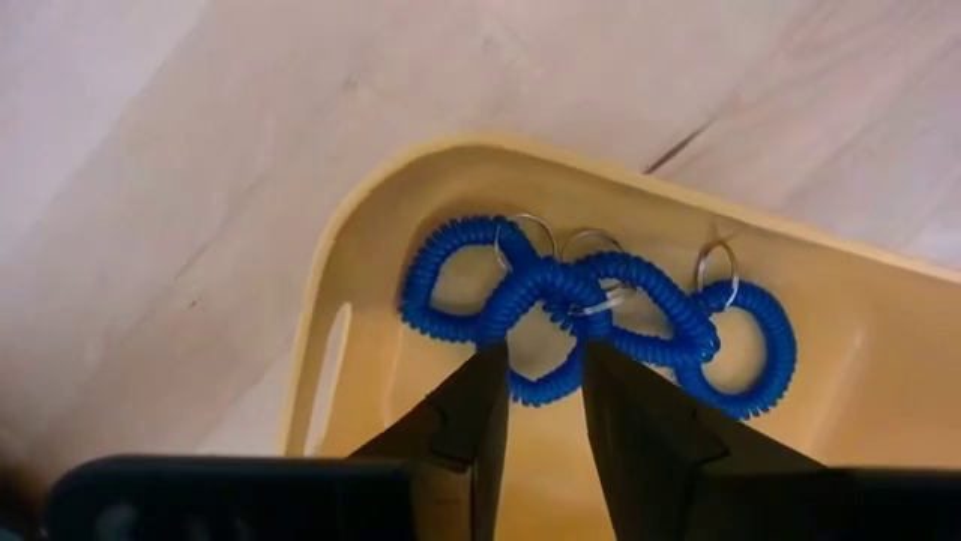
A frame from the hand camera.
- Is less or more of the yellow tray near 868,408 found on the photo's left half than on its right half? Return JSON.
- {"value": "less"}
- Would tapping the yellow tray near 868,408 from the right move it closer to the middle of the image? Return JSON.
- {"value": "yes"}
